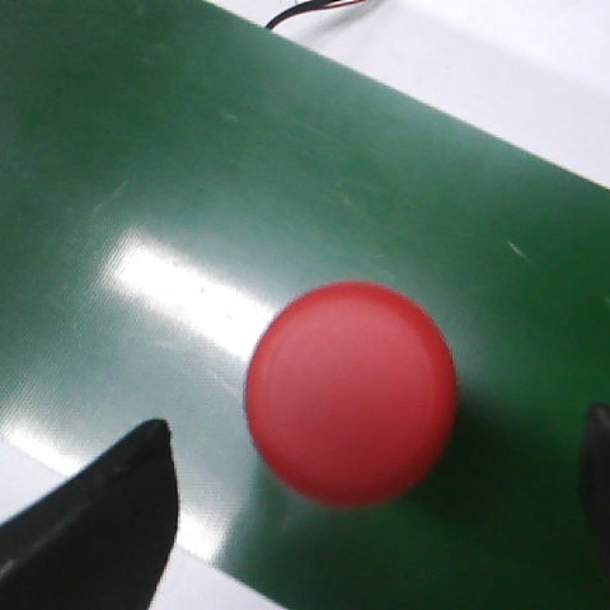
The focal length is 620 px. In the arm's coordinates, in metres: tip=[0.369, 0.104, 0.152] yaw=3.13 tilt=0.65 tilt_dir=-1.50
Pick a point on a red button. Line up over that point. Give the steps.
Red button: at (350, 390)
Where the gripper would land: (385, 460)
Gap right in the picture ~ -0.005 m
Gap up in the picture ~ 0.011 m
Picture right, in the arm's axes = (cos(yaw), sin(yaw)) = (cos(3.13), sin(3.13)) = (-1.000, 0.012)
Picture up, in the arm's axes = (-sin(yaw), cos(yaw)) = (-0.012, -1.000)
Move = gap right * picture right + gap up * picture up = -0.005 * (-1.000, 0.012) + 0.011 * (-0.012, -1.000) = (0.005, -0.011) m
New position = tip + move = (0.369, 0.104) + (0.005, -0.011) = (0.374, 0.093) m
Distance to move = sqrt(0.005**2 + (-0.011)**2) = 0.012 m
Lined up to begin with (within 0.02 m)? 0.012 < 0.02, so yes
